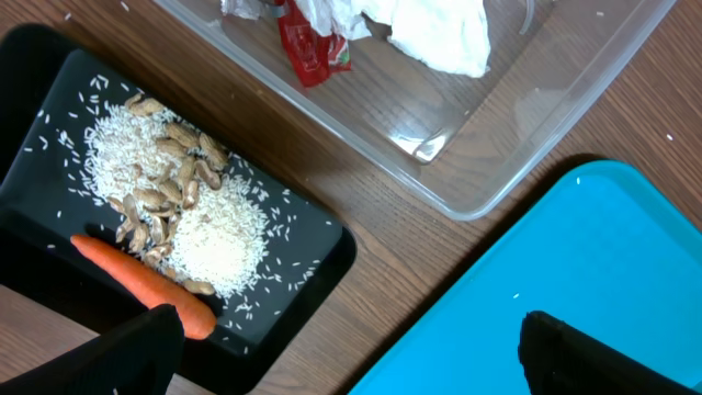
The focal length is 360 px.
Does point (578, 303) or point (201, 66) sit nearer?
point (201, 66)

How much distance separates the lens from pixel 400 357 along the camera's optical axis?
0.34 m

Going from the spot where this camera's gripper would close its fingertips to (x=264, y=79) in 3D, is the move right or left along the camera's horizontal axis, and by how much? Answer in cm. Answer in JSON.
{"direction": "left", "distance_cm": 4.2}

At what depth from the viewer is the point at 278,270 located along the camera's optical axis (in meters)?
0.31

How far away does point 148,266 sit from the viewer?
0.989ft

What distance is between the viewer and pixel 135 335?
0.07m

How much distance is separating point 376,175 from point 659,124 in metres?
0.24

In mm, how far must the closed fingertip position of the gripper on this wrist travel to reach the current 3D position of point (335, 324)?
253

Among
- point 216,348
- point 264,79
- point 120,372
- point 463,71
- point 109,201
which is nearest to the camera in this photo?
point 120,372

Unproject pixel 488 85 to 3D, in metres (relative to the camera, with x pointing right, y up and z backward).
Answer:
(0.107, 0.089, -0.279)

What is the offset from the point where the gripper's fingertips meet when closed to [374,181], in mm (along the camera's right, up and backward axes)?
(19, 48, -202)

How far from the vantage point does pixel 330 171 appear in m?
0.29

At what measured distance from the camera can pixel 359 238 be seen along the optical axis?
31.1cm

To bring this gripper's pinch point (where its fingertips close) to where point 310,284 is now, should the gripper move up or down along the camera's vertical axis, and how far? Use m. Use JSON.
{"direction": "down", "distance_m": 0.043}

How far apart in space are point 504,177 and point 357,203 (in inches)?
5.10

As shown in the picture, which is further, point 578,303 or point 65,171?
point 578,303

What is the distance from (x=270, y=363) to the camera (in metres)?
0.30

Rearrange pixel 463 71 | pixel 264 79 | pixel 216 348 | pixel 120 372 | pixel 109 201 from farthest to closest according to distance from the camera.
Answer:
1. pixel 216 348
2. pixel 109 201
3. pixel 463 71
4. pixel 264 79
5. pixel 120 372

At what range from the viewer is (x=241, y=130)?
281mm

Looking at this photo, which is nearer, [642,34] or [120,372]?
[120,372]

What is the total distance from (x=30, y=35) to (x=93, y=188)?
11.2cm

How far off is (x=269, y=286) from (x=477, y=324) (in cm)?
19.7

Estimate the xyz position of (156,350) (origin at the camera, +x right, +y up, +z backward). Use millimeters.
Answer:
(-46, -36, -83)

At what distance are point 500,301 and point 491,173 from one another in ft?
0.40

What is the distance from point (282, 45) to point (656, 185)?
0.34 metres

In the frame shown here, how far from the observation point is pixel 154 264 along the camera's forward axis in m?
0.30

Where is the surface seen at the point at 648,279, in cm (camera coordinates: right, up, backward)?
(27.8, -7.6, -33.1)
